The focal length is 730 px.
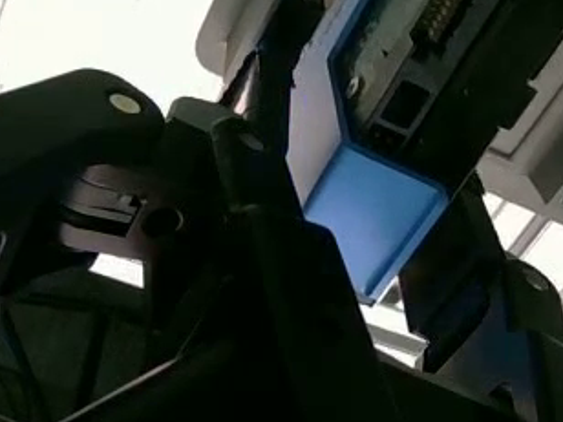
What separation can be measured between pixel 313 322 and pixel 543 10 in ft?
0.210

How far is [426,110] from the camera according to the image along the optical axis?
12.0 cm

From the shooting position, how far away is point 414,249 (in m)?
0.130

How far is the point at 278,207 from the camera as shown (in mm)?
104

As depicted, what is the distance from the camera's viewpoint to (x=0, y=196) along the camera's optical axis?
8.6cm

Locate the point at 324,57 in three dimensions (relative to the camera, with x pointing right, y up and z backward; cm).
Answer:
(0.9, 3.2, -14.8)

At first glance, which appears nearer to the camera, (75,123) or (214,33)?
(75,123)

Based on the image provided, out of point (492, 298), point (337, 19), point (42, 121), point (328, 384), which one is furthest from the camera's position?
point (337, 19)

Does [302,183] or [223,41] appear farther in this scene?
[223,41]

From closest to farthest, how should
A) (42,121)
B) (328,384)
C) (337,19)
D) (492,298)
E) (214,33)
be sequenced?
(328,384) → (42,121) → (492,298) → (337,19) → (214,33)

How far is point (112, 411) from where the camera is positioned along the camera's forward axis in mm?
75

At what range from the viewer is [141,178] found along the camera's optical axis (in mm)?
109

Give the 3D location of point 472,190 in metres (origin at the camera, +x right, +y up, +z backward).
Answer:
(0.038, 0.004, -0.142)

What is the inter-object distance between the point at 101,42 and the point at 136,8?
0.020 metres

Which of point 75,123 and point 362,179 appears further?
point 362,179

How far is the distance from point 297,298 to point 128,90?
0.156 feet

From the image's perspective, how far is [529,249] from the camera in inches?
13.25

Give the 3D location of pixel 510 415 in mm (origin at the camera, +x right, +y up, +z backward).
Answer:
(30, -27, -95)

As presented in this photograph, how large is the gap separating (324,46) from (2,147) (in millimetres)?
80

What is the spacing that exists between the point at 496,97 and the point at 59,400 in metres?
1.396

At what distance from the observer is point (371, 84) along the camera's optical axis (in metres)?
0.125

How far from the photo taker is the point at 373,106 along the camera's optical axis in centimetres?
12.0

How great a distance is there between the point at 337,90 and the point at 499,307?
50mm
